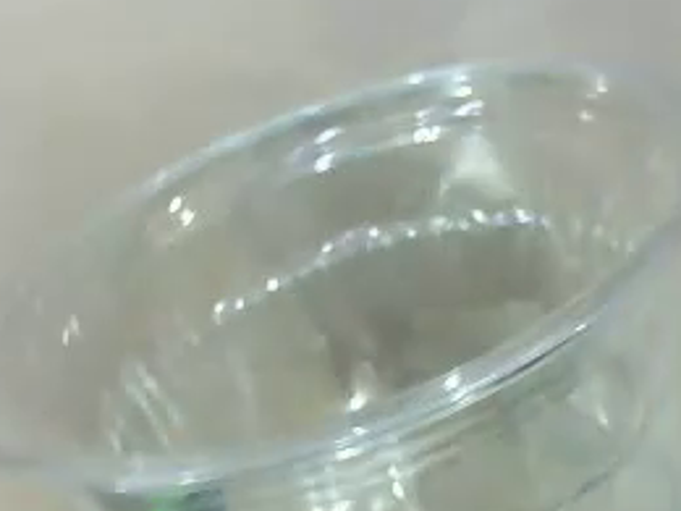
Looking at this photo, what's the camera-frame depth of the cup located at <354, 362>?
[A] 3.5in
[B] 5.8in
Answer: [B]
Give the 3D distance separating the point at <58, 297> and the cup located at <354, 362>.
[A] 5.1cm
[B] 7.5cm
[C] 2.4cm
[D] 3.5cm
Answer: [A]
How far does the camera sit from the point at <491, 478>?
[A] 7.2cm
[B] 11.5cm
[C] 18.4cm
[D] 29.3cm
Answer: [B]
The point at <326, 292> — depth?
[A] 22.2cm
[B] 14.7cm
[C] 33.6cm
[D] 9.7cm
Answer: [B]
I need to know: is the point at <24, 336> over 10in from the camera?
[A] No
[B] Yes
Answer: [A]
